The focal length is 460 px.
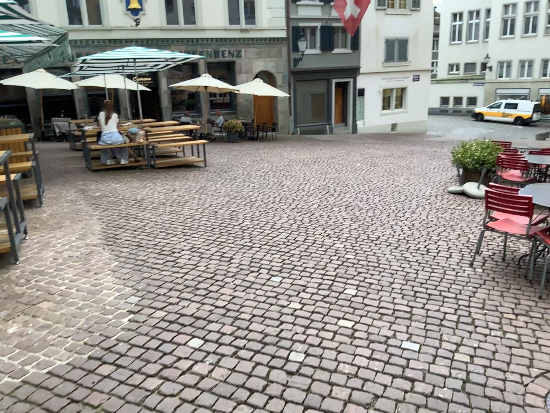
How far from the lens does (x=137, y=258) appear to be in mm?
4359

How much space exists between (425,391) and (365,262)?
2.09 meters

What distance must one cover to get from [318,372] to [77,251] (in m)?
2.95

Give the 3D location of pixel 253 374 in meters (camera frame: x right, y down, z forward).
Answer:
(-0.09, 0.92, 2.52)

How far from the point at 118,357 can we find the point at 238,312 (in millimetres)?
931

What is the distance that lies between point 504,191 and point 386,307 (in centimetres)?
154

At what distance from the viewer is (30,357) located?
2.65 meters

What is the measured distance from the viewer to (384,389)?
2422 millimetres

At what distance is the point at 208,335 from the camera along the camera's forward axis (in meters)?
2.93

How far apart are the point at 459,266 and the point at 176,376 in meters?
3.01

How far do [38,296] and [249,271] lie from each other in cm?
172

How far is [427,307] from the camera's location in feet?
11.3

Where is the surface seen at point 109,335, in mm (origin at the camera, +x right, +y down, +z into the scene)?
(-1019, 816, 2893)

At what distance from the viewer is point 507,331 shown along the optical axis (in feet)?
10.3

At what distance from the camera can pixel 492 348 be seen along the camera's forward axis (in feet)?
9.43

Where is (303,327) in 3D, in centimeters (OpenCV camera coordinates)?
(22, 82, 310)

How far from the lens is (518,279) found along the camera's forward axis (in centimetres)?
408

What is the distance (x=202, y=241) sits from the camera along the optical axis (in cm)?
494
